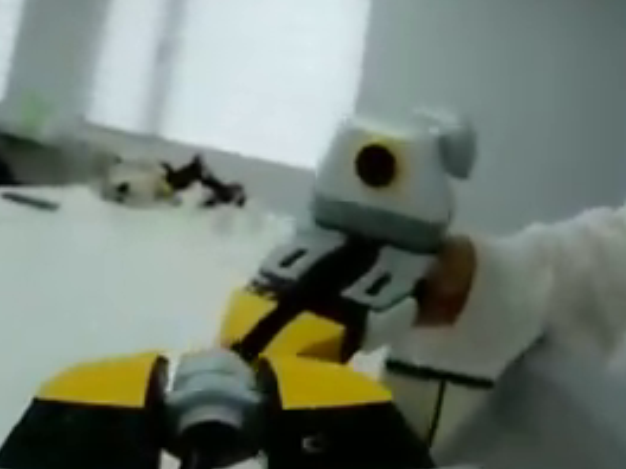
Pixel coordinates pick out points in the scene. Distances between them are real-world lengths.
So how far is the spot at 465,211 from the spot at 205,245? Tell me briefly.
That's roughly 5.1 feet.
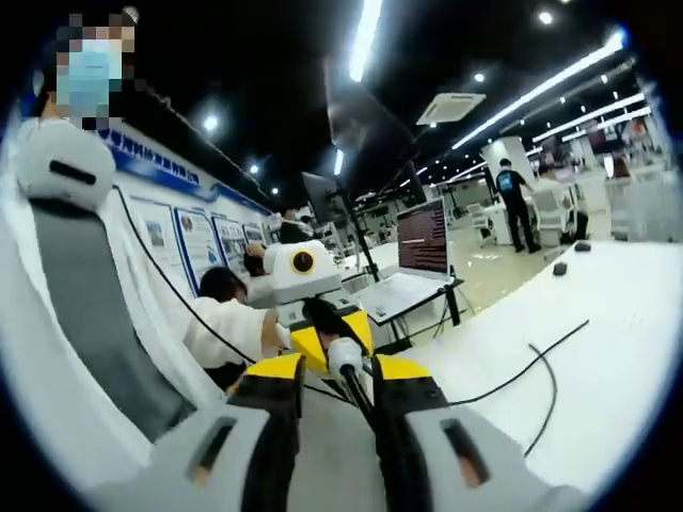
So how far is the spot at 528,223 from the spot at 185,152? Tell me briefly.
That's roughly 16.9 feet.
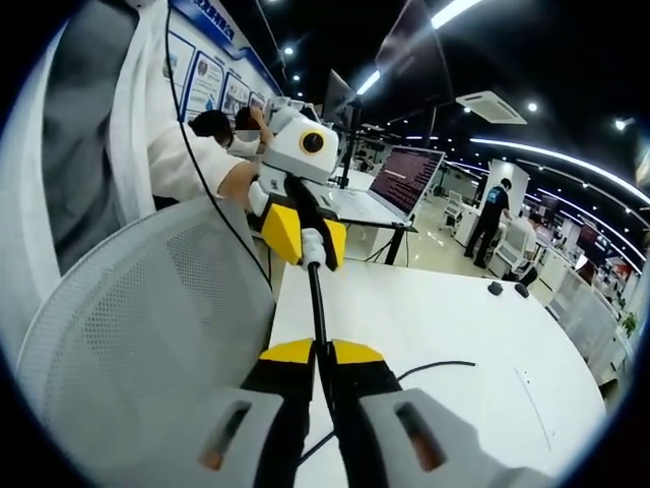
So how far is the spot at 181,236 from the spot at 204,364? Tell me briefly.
That's roughly 0.5 feet.
